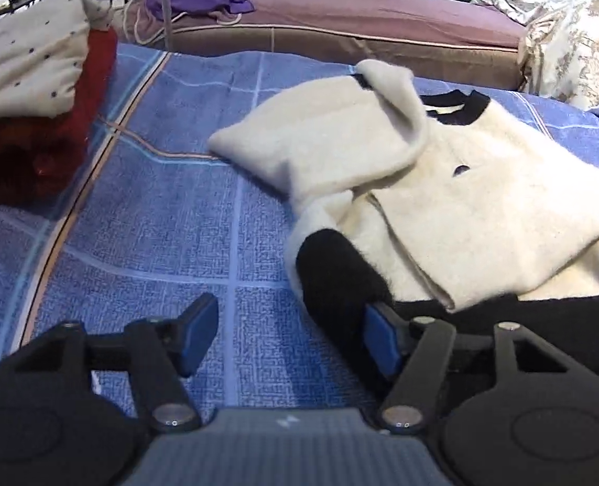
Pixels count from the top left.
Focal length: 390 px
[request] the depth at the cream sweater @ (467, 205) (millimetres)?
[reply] 370 mm or so.
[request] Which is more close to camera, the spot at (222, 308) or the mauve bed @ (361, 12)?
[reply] The spot at (222, 308) is in front.
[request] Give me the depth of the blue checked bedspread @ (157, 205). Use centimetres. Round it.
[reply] That's 36 cm.
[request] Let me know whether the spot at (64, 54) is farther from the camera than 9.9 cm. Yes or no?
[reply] Yes.
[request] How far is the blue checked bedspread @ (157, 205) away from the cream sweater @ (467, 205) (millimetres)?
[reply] Around 307 mm, point to point.
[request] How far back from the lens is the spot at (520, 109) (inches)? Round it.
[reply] The spot at (520, 109) sits about 22 in away.
